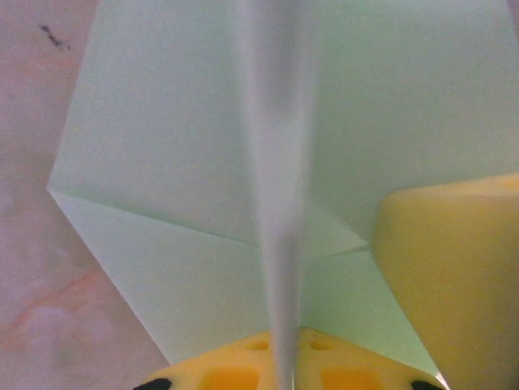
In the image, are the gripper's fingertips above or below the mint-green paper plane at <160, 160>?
below
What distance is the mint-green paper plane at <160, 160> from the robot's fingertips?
5.4cm
